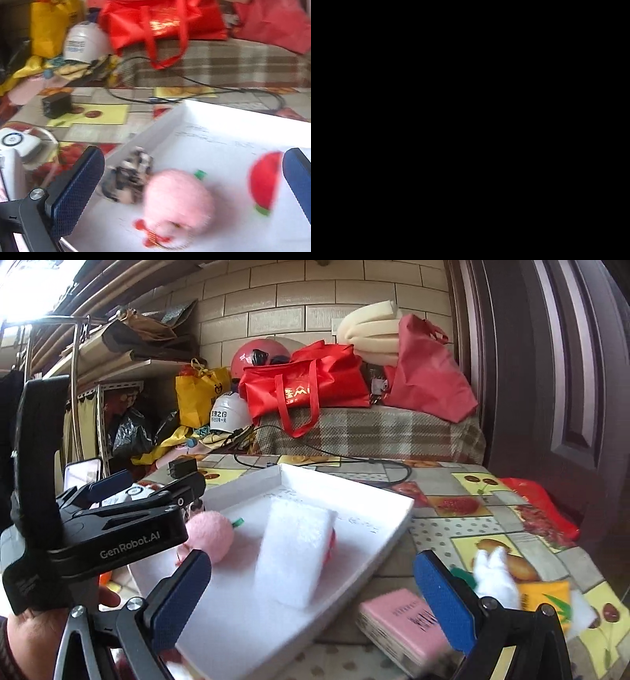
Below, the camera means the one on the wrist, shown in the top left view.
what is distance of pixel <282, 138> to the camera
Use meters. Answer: 0.300 meters.
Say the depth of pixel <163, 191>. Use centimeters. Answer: 18.1 centimeters.
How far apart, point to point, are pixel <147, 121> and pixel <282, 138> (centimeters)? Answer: 24.2 centimeters.
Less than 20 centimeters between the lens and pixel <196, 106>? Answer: No.
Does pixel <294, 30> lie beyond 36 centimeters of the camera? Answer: Yes.
